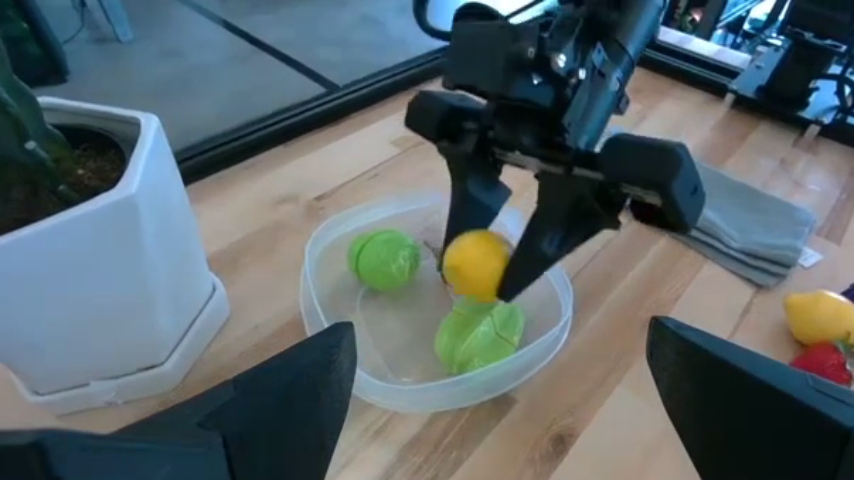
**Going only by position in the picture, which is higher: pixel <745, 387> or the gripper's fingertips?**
The gripper's fingertips

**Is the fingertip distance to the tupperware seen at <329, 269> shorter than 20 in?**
Yes

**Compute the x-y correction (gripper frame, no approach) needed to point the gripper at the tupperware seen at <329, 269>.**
4.3 in left; 2.8 in down

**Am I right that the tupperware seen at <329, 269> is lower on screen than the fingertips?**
No

